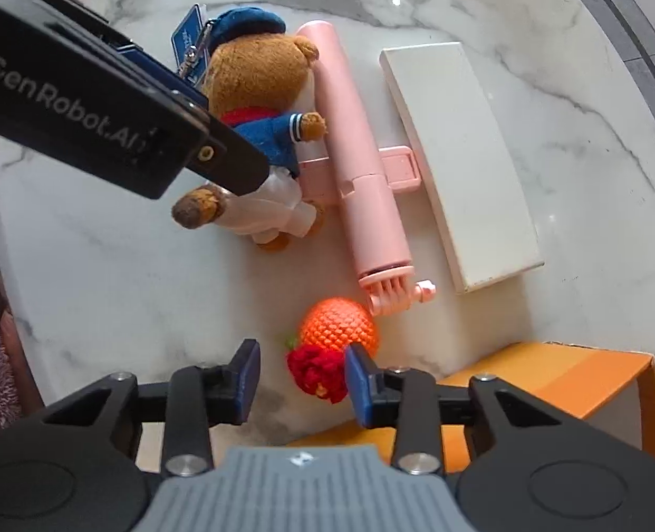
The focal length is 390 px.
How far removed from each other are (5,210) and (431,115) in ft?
1.007

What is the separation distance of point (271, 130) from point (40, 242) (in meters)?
0.181

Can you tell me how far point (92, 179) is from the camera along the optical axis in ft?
0.750

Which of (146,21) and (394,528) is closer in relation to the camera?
(394,528)

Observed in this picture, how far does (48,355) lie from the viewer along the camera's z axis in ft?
0.702

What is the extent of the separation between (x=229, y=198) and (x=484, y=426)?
147 millimetres

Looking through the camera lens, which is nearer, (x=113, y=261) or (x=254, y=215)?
(x=254, y=215)

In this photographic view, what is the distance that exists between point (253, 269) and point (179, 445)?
177mm

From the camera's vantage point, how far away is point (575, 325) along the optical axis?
255mm

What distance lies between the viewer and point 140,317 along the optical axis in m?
0.224

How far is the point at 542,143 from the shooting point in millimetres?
266

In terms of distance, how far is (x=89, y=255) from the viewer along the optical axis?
224mm

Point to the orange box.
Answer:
(548, 387)

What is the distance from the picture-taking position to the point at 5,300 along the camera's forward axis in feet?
0.699

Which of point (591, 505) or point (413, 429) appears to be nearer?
point (591, 505)

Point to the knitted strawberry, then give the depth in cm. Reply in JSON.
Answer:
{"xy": [337, 332], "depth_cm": 18.7}

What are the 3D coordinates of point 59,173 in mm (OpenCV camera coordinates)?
(-188, -65, 226)

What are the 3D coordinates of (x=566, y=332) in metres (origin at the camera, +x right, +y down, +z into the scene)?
(0.179, 0.050, 0.253)

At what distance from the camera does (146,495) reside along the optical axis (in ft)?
0.156
